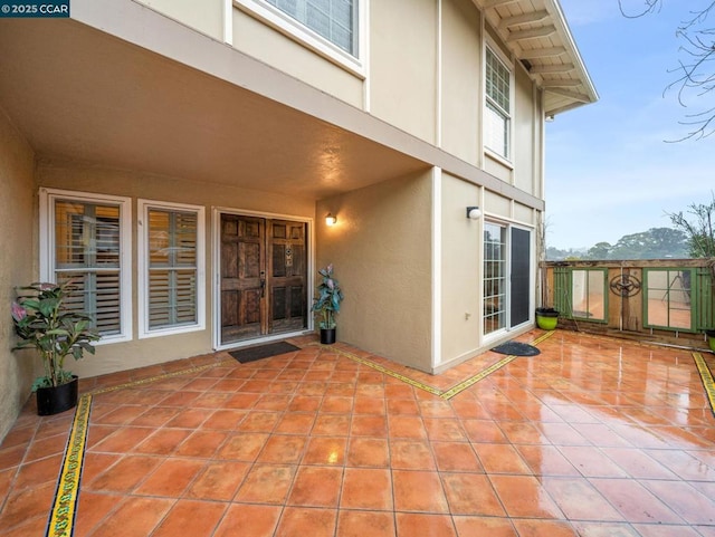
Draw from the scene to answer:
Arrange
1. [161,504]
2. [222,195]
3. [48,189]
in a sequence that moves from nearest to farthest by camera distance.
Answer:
[161,504] → [48,189] → [222,195]

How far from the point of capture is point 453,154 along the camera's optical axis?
3645 mm

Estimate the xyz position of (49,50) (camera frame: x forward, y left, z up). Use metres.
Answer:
(1.52, 1.70, 1.20)

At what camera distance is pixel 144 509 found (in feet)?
4.90

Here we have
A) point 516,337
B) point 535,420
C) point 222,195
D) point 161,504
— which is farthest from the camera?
point 516,337

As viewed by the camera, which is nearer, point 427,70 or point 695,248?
point 427,70

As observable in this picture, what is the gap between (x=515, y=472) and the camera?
178 cm

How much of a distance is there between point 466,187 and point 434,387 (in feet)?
8.91

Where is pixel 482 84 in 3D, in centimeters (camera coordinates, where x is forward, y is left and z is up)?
(411, -186, 276)

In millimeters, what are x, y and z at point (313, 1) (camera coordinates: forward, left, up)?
(2359, 379, 2292)

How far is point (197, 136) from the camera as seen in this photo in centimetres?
257

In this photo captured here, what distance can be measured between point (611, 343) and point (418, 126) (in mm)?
5036

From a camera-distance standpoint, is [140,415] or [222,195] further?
[222,195]

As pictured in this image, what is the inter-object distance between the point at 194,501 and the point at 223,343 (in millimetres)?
2947

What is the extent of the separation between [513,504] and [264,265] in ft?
13.9

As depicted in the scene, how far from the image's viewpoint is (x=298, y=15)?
7.38 ft

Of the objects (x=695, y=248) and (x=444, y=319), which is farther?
(x=695, y=248)

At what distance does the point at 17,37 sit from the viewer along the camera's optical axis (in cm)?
143

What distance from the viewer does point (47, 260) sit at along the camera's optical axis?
3.02m

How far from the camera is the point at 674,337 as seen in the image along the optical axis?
15.2ft

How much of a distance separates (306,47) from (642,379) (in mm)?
5039

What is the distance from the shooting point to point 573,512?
149 centimetres

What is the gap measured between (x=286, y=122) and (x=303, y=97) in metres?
0.25
